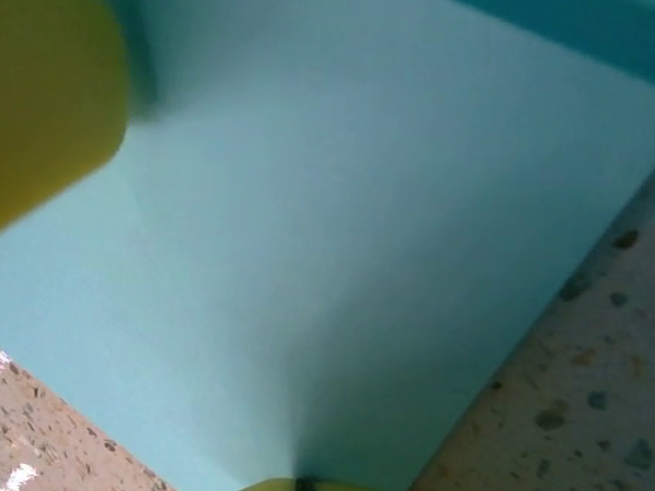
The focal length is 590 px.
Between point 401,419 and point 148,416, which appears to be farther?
point 148,416

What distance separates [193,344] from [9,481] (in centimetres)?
8.2

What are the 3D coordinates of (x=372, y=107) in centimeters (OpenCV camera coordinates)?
(0.5, -1.5, 6.5)

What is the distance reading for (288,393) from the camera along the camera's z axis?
0.084 meters

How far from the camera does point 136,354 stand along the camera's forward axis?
9.7cm

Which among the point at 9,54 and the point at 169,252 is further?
the point at 169,252

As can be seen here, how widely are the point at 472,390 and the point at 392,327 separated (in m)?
0.012

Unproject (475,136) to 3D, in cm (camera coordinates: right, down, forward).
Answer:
(1.5, -1.1, 6.2)

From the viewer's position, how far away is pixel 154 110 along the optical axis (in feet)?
0.257

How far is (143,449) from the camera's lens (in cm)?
10.6

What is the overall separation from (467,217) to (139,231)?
0.160ft

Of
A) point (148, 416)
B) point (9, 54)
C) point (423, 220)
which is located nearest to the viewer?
point (9, 54)

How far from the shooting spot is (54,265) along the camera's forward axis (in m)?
0.099

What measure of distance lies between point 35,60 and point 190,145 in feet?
0.095

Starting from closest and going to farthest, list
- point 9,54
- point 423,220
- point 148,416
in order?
point 9,54, point 423,220, point 148,416

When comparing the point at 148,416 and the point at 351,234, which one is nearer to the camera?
the point at 351,234

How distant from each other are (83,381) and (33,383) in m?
0.016

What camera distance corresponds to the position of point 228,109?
7.3cm

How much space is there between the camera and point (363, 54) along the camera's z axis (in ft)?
0.210

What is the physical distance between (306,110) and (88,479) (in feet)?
0.310

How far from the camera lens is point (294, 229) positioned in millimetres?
75

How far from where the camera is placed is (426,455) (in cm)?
7.8

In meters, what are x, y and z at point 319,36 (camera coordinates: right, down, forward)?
(-0.001, -0.022, 0.065)
